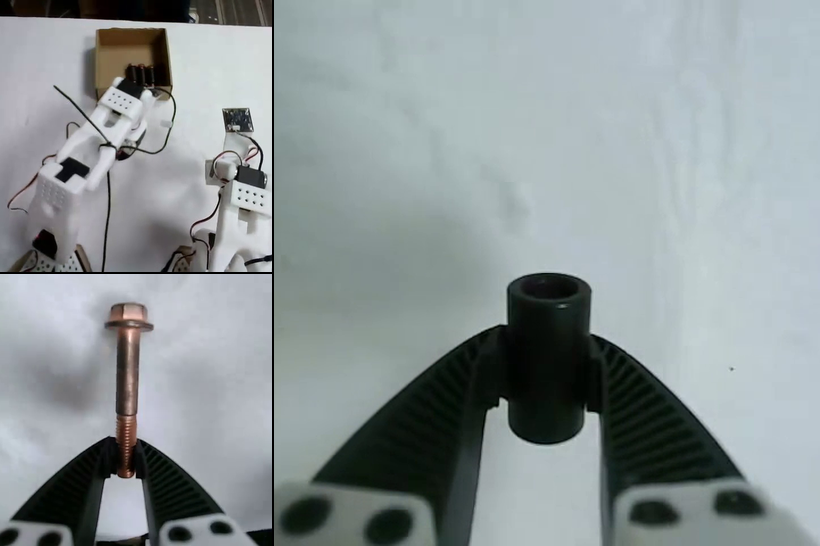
- point (464, 377) or point (786, 32) nearer camera: point (464, 377)
- the sleeve @ (548, 324) range from camera: 0.114 m
- distance camera to point (433, 274): 0.168 m
